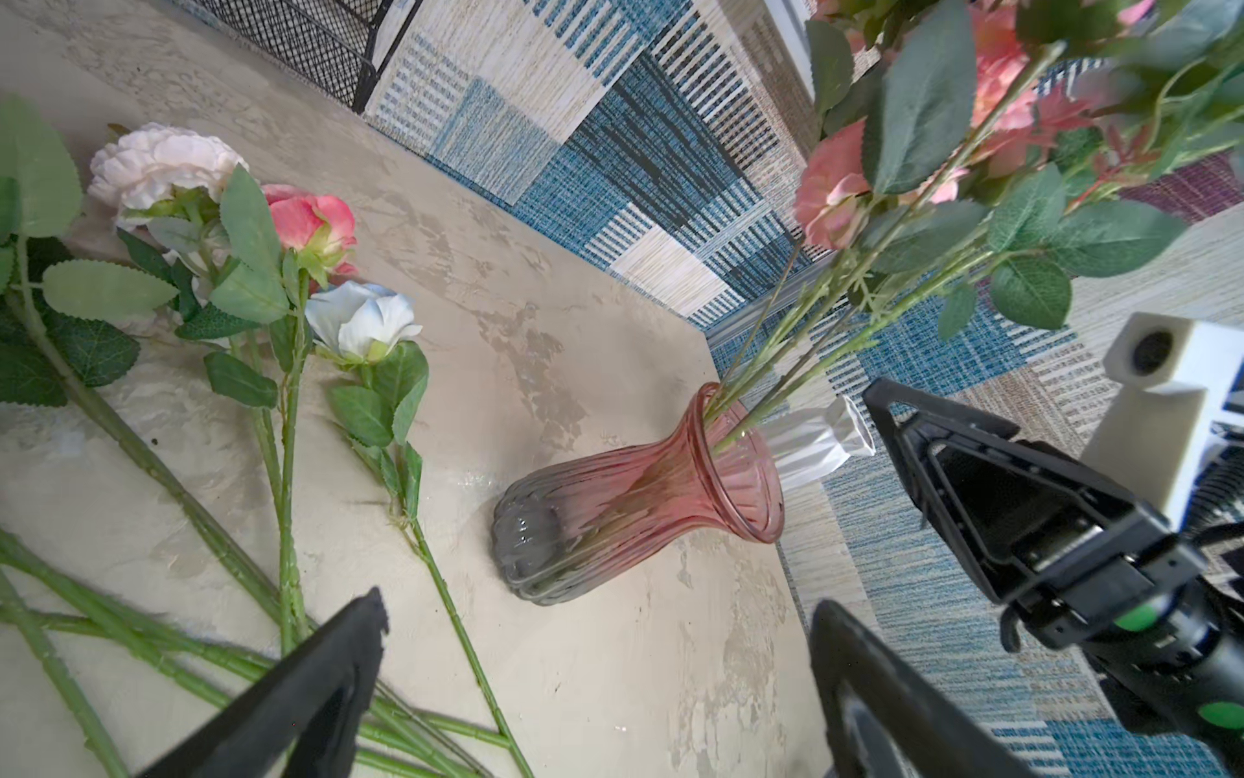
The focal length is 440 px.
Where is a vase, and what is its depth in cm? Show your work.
Location: (598, 511)
Edges: (492, 533), (770, 454)
Size in pixels = √((770 - 492)² + (533 - 454)²) = 289 px
Actual size ≈ 22.4 cm
Depth = focal length · actual size / size in pixels = 440 · 22.4 / 289 = 34.1 cm
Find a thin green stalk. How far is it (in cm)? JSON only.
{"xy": [101, 747], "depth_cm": 18.5}
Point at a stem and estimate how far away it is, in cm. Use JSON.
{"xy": [412, 522], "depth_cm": 32.0}
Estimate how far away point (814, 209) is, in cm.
23.3
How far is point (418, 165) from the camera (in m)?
0.504
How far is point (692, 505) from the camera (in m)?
0.256
